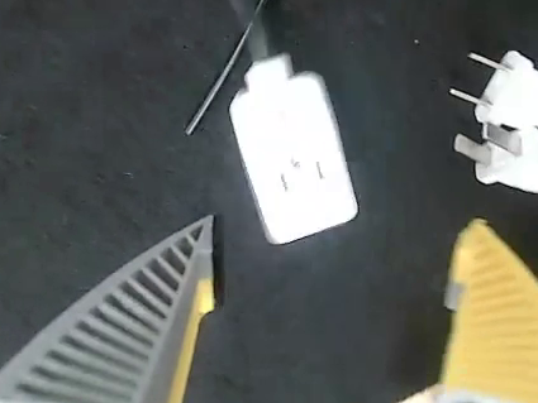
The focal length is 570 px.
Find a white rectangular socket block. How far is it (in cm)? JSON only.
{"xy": [282, 116], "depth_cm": 18.6}
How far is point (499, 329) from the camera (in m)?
0.093
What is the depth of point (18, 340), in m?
0.243
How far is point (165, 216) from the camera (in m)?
0.218
